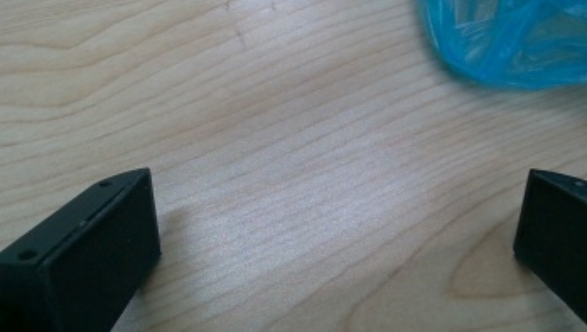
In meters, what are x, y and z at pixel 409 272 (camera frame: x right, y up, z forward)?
(0.029, -0.027, 0.092)

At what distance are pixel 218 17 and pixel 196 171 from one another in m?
0.062

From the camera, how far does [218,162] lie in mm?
107

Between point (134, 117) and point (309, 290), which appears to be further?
point (134, 117)

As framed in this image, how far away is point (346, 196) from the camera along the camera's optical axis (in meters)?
0.102

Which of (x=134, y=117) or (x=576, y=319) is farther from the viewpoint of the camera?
(x=134, y=117)

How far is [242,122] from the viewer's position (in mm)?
113

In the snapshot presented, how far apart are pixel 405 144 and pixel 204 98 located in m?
0.064

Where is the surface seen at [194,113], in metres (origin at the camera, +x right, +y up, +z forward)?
(-0.031, 0.016, 0.115)

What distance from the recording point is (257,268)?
9.4 centimetres

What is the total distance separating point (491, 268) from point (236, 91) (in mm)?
89

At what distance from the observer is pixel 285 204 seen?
0.101m

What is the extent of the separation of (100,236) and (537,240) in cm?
8.8

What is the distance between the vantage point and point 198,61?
124 mm

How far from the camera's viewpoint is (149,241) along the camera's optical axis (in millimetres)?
82

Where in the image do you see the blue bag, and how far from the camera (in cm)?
(538, 29), 11.9 cm

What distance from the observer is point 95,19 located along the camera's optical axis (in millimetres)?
134

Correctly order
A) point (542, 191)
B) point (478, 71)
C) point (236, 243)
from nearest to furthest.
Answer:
point (542, 191) → point (236, 243) → point (478, 71)
